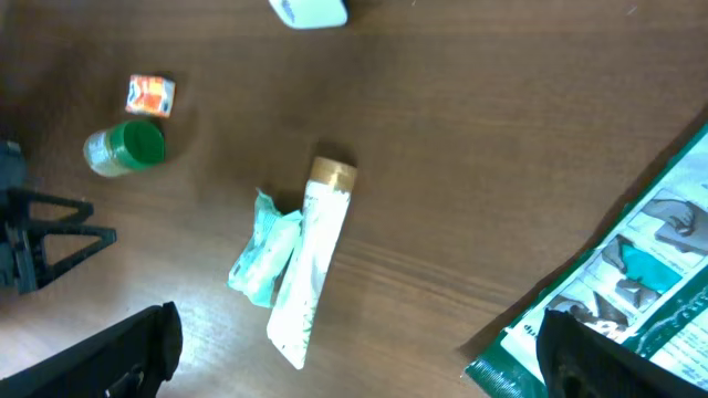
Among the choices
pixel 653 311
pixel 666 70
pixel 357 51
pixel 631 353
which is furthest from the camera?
pixel 357 51

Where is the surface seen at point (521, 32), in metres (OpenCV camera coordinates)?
(0.168, -0.164, 0.351)

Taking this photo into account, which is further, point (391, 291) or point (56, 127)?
point (56, 127)

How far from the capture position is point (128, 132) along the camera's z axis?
473 mm

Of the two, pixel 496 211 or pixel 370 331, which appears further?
pixel 370 331

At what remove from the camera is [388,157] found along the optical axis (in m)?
0.388

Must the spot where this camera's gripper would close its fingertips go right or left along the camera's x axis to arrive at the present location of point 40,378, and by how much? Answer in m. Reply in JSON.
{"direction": "left", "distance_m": 0.051}

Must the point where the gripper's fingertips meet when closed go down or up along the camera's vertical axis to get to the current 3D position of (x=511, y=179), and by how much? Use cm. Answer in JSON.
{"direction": "up", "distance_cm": 5.2}

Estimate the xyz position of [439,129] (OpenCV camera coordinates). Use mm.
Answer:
(92, -70, 370)

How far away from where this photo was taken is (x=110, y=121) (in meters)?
0.586

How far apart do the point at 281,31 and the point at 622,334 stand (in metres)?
0.485

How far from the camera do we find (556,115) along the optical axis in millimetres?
329

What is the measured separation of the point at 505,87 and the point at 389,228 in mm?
180

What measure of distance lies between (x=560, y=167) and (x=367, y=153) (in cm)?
18.8

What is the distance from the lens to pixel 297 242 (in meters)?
0.379

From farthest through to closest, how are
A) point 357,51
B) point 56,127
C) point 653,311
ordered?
point 56,127 → point 357,51 → point 653,311

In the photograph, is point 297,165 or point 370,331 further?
point 297,165

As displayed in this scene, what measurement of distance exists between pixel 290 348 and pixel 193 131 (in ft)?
1.079

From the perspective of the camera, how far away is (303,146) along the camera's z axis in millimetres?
432

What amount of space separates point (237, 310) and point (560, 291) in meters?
0.350

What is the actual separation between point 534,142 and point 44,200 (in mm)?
531

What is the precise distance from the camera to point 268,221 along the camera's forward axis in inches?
14.99

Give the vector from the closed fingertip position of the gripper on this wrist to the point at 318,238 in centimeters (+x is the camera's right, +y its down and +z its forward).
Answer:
(-3.2, 0.5, 26.3)

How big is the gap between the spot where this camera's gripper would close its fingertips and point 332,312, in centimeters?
30.9

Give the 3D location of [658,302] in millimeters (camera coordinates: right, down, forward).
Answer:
(237, 80, 274)

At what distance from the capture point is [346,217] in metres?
0.397

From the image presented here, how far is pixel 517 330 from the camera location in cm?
31.3
